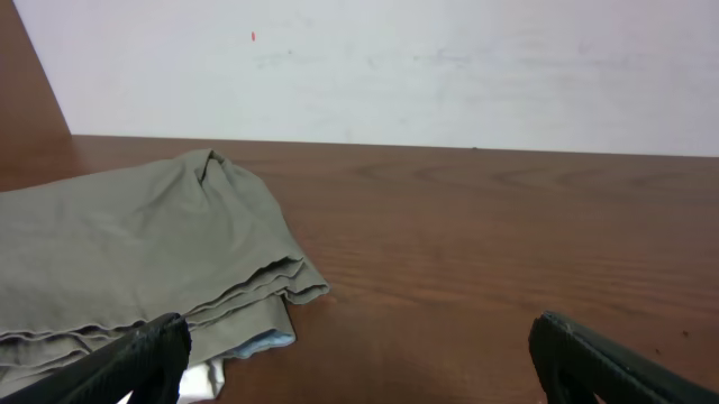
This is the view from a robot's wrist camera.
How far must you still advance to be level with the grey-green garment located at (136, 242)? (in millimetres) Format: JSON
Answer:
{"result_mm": 180}
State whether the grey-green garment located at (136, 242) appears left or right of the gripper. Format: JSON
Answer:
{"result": "left"}
